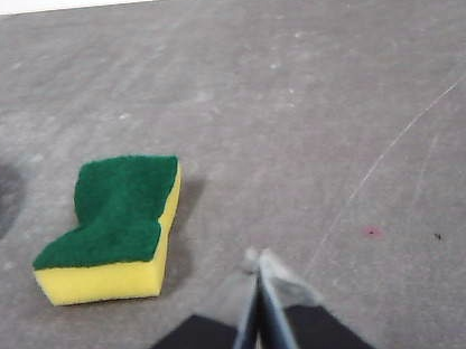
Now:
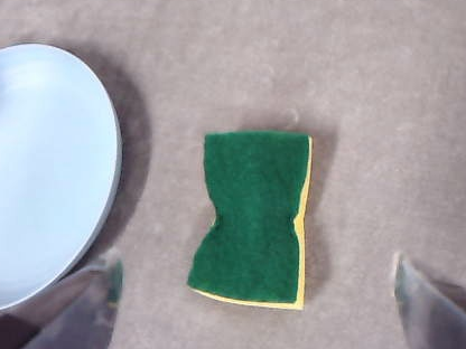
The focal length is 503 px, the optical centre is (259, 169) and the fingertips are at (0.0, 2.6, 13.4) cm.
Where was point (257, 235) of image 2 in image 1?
[119, 213]
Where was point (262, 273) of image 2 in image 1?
[120, 236]
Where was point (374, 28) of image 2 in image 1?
[235, 129]
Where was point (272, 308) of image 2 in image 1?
[127, 296]
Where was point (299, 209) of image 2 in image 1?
[165, 209]
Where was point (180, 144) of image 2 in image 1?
[53, 204]
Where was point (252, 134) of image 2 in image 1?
[126, 157]
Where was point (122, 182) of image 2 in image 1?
out of view
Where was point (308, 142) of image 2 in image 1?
[177, 162]
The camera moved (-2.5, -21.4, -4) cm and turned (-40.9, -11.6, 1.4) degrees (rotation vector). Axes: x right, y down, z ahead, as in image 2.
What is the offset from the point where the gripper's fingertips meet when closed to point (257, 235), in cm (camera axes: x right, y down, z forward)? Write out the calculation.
Same point in image 1: (119, 213)
Lens distortion: small
Without the rotation = (119, 213) rotated by (40.9, 11.6, -1.4) degrees = (206, -187)
Shift in y = -187 - 235 = -422 px
Pixels from centre = -187 - 169 = -356 px
Depth = (focal length * move down - pixels from centre * move ahead) / shift = (503 * (-21.4) - (-356) * (-4)) / (-422) = (-10764.2 - 1424) / (-422) = -12188.2 / (-422) = 28.9 cm
Right of the camera = (x - centre x) * depth / focal length = (257 - 259) * 28.9 / 503 = -0.1 cm
Down from the camera = (y - centre y) * depth / focal length = (235 - 169) * 28.9 / 503 = 3.8 cm
Offset = (right, down, depth) - fingertips = (-0.1, 3.8, 28.9) - (0.0, 2.6, 13.4) = (-0.1, 1.2, 15.5) cm
Would closing now pinch that exact spot? no
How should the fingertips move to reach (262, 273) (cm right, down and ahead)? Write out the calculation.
Same point in image 1: (120, 236)
Lens distortion: small
Without the rotation = (120, 236) rotated by (40.9, 11.6, -1.4) degrees = (212, -155)
Shift in y = -155 - 273 = -428 px
Pixels from centre = -155 - 169 = -324 px
Depth = (focal length * move down - pixels from centre * move ahead) / shift = (503 * (-21.4) - (-324) * (-4)) / (-428) = (-10764.2 - 1296) / (-428) = -12060.2 / (-428) = 28.2 cm
Right of the camera = (x - centre x) * depth / focal length = (262 - 259) * 28.2 / 503 = 0.2 cm
Down from the camera = (y - centre y) * depth / focal length = (273 - 169) * 28.2 / 503 = 5.8 cm
Offset = (right, down, depth) - fingertips = (0.2, 5.8, 28.2) - (0.0, 2.6, 13.4) = (0.2, 3.2, 14.8) cm
Would closing now pinch that exact spot? no
